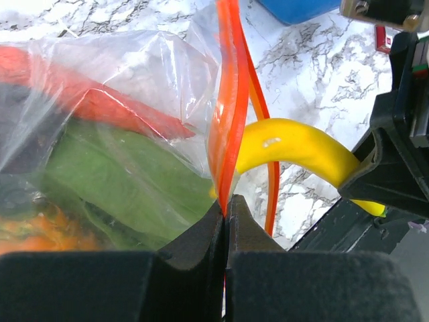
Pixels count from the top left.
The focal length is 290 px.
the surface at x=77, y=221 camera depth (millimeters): 234
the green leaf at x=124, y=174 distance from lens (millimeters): 243
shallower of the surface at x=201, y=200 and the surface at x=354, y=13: surface at x=354, y=13
